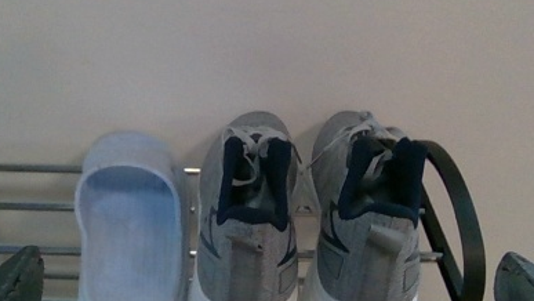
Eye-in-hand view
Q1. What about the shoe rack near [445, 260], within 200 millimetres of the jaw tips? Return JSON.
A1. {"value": false}

